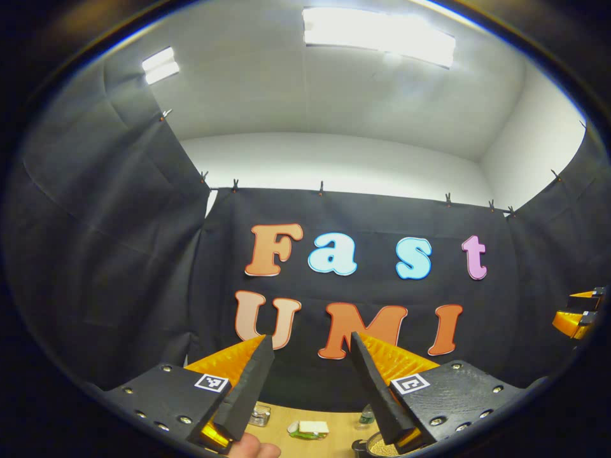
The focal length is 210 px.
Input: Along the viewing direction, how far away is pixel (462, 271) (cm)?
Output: approx. 70.1 cm
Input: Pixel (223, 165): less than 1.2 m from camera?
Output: no
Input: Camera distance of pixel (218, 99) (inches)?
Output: approx. 62.3 in
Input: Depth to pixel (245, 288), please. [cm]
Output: approx. 89.4 cm
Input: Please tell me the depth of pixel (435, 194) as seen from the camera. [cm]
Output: approx. 173.7 cm
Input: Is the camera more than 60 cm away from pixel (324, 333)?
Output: yes
